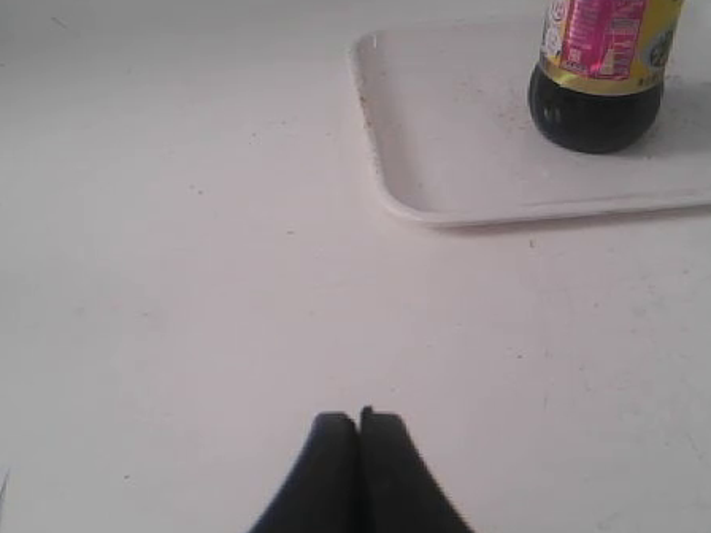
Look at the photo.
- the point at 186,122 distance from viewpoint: 0.437 meters
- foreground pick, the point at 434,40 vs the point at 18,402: the point at 18,402
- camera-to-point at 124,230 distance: 0.367 meters
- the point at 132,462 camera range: 0.271 meters
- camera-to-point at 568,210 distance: 0.363 meters
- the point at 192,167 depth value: 0.405 meters
